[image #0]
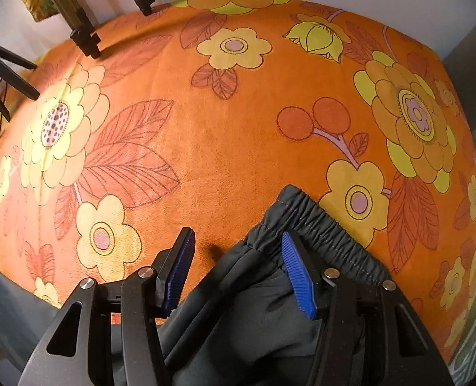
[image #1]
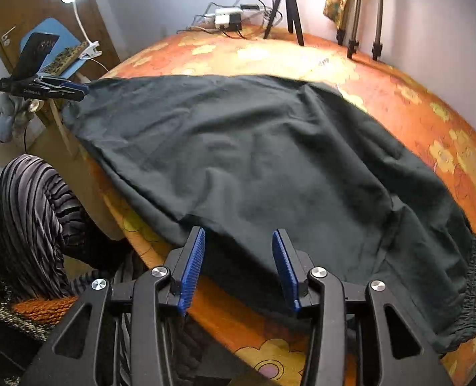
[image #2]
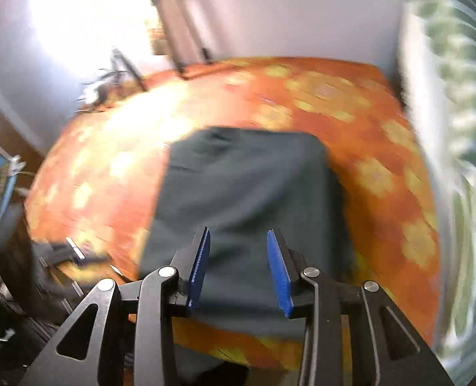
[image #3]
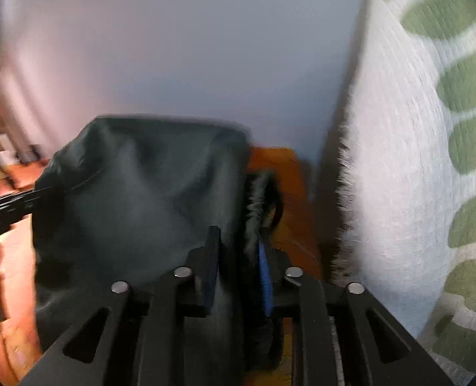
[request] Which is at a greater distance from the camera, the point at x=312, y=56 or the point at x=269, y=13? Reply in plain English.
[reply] For the point at x=312, y=56 versus the point at x=269, y=13, the deeper object is the point at x=312, y=56.
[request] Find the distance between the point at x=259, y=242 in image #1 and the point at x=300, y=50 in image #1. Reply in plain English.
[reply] The actual distance between the point at x=259, y=242 in image #1 and the point at x=300, y=50 in image #1 is close to 44.6 cm.
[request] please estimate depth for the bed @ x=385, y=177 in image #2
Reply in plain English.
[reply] The range from the camera to the bed @ x=385, y=177 in image #2 is 24.8 cm.
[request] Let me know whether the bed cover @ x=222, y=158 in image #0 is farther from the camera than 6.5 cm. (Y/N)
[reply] Y
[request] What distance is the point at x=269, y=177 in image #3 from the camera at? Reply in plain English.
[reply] Measured from the camera, the point at x=269, y=177 in image #3 is 13.0 cm away.
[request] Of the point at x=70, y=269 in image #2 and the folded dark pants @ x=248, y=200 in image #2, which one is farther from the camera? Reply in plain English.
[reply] Ranking the folded dark pants @ x=248, y=200 in image #2 and the point at x=70, y=269 in image #2 by depth, the farther comes out as the point at x=70, y=269 in image #2.
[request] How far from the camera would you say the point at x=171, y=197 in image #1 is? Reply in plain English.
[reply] The point at x=171, y=197 in image #1 is at a depth of 19.3 cm.
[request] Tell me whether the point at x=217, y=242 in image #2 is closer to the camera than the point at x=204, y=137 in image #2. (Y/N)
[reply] Y
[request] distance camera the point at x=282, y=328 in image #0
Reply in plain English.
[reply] The distance between the lens and the point at x=282, y=328 in image #0 is 11.1 cm.
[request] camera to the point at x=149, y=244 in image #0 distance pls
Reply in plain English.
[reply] The point at x=149, y=244 in image #0 has a depth from the camera of 12.5 cm.
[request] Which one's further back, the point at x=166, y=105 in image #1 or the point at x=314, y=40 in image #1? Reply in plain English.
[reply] Of the point at x=166, y=105 in image #1 and the point at x=314, y=40 in image #1, the one farther from the camera is the point at x=314, y=40 in image #1.
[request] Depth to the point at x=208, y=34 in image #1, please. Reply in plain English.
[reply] The estimated depth of the point at x=208, y=34 in image #1 from the camera is 51.1 cm.
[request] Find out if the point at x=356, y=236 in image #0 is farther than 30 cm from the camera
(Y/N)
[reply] N
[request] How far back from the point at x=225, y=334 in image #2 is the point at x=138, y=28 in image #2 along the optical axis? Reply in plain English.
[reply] The range offset of the point at x=138, y=28 in image #2 beyond the point at x=225, y=334 in image #2 is 21.6 cm.
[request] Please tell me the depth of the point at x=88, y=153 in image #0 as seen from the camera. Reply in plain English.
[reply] The distance between the camera and the point at x=88, y=153 in image #0 comes out to 13.6 cm.
